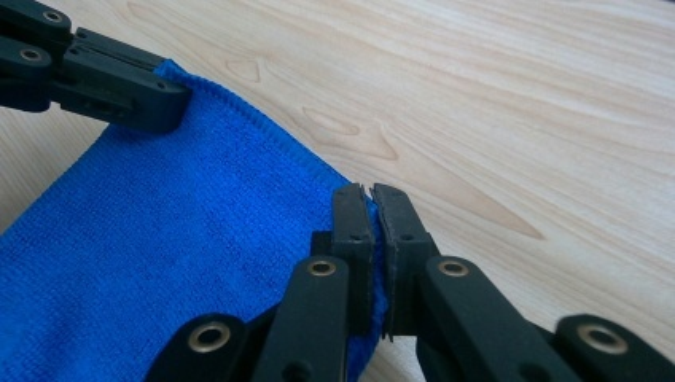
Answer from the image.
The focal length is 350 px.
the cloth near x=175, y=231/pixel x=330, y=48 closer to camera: the cloth near x=175, y=231
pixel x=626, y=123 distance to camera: 16.7 cm
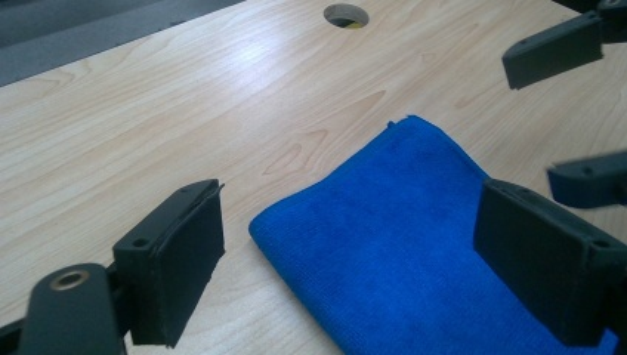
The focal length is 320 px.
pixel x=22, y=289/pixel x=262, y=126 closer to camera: pixel x=22, y=289
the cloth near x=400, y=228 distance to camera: 20.0 cm
